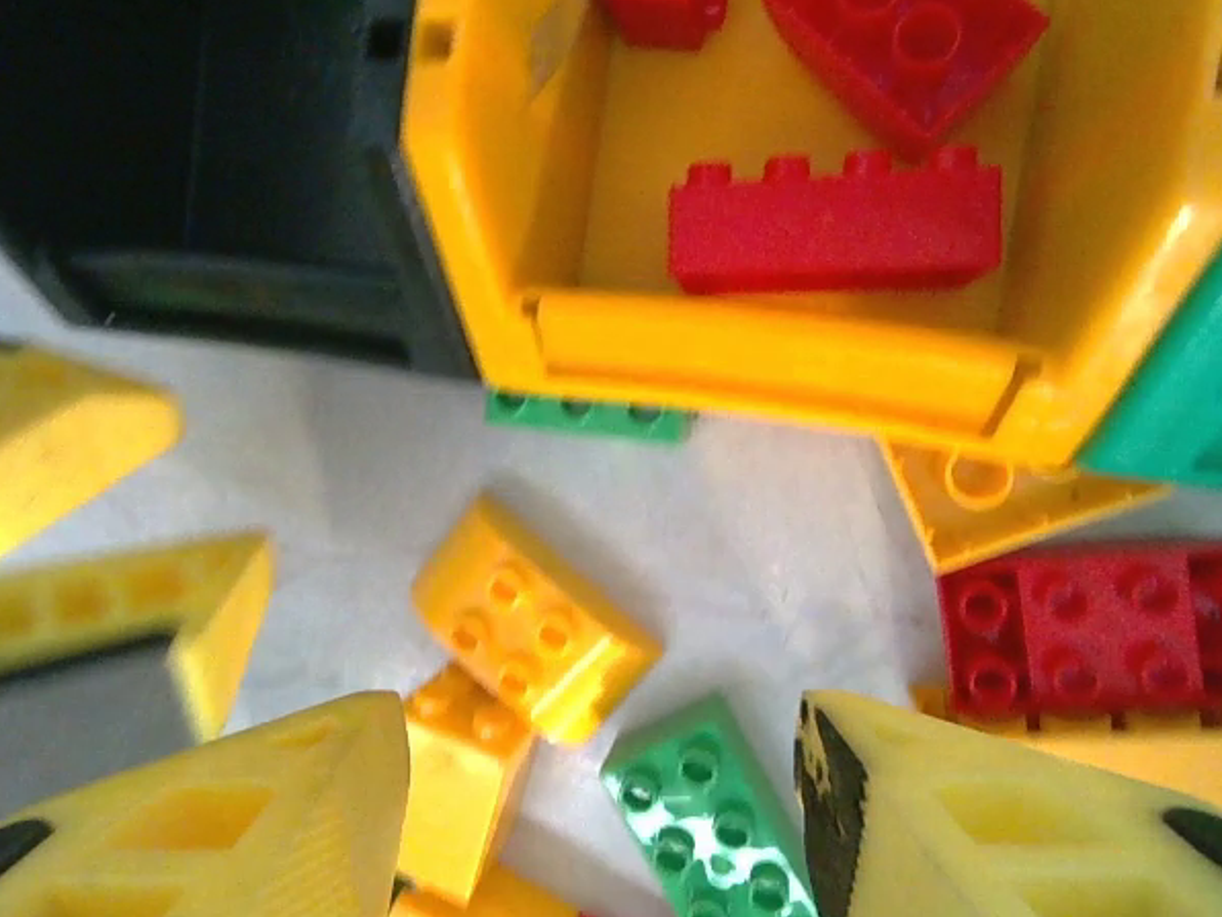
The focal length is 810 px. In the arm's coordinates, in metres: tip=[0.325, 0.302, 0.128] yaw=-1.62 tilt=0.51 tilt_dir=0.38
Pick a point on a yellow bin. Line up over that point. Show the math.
Yellow bin: at (548, 134)
Spot straight below the gripper: (699, 568)
Offset right in the picture ≈ -0.026 m
Offset up in the picture ≈ 0.097 m
Picture right, in the arm's axes = (cos(yaw), sin(yaw)) = (cos(-1.62), sin(-1.62)) = (-0.049, -0.999)
Picture up, in the arm's axes = (-sin(yaw), cos(yaw)) = (0.999, -0.049)
Move = offset right × picture right + offset up × picture up = -0.026 × (-0.049, -0.999) + 0.097 × (0.999, -0.049) = (0.098, 0.021) m
New position = tip + move = (0.325, 0.302) + (0.098, 0.021) = (0.423, 0.323) m
Length of the move = √(0.098² + 0.021²) = 0.100 m
Lined up before moving (within 0.02 m)? 0.100 ≥ 0.02, so no
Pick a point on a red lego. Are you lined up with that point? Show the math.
Red lego: at (876, 226)
Spot straight below the gripper: (699, 568)
Offset right in the picture ≈ 0.039 m
Offset up in the picture ≈ 0.075 m
Picture right, in the arm's axes = (cos(yaw), sin(yaw)) = (cos(-1.62), sin(-1.62)) = (-0.049, -0.999)
Picture up, in the arm's axes = (-sin(yaw), cos(yaw)) = (0.999, -0.049)
Move = offset right × picture right + offset up × picture up = 0.039 × (-0.049, -0.999) + 0.075 × (0.999, -0.049) = (0.073, -0.043) m
New position = tip + move = (0.325, 0.302) + (0.073, -0.043) = (0.398, 0.259) m
Length of the move = √(0.073² + (-0.043)²) = 0.085 m
Lined up (within 0.02 m)? 0.085 ≥ 0.02, so no
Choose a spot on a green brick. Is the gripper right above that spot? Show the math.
Green brick: at (689, 786)
Spot straight below the gripper: (699, 568)
Offset right in the picture ≈ -0.001 m
Offset up in the picture ≈ -0.046 m
Picture right, in the arm's axes = (cos(yaw), sin(yaw)) = (cos(-1.62), sin(-1.62)) = (-0.049, -0.999)
Picture up, in the arm's axes = (-sin(yaw), cos(yaw)) = (0.999, -0.049)
Move = offset right × picture right + offset up × picture up = -0.001 × (-0.049, -0.999) + (-0.046) × (0.999, -0.049) = (-0.046, 0.003) m
New position = tip + move = (0.325, 0.302) + (-0.046, 0.003) = (0.279, 0.305) m
Length of the move = √((-0.046)² + 0.003²) = 0.046 m
Lined up (within 0.02 m)? 0.046 ≥ 0.02, so no
